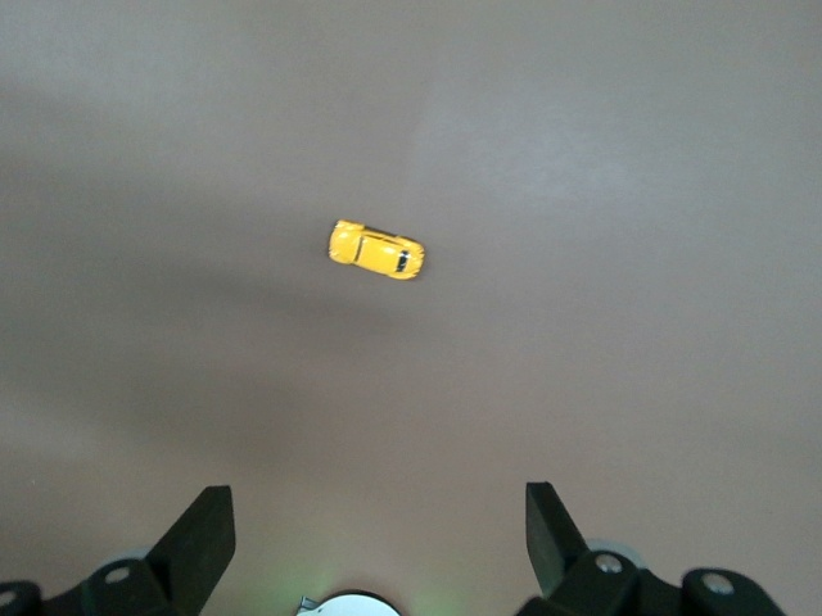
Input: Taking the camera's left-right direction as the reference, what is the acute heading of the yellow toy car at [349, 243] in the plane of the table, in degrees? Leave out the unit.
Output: 16
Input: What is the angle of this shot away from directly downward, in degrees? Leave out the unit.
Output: 15
